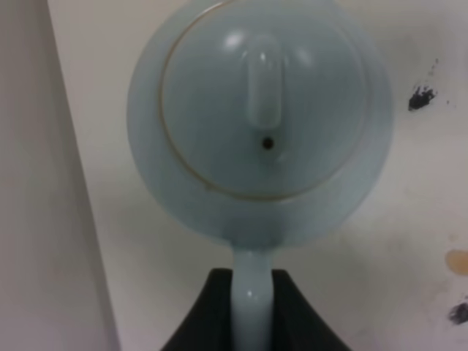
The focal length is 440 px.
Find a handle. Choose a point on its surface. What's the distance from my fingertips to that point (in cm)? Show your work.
Where the fingertips would meet: at (250, 286), depth ≈ 12.4 cm
Handle: at (252, 300), depth ≈ 9.7 cm
Forward = object depth − fingertip depth = 9.7 − 12.4 = -2.7 cm
Right of the fingertips ≈ 0.0 cm
Down from the fingertips ≈ -0.4 cm
Distance = √(forward² + right² + down²) = √((-2.7)² + 0.0² + (-0.4)²) = 2.7 cm
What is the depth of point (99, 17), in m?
0.246
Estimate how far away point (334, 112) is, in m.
0.184
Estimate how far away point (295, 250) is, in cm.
20.9
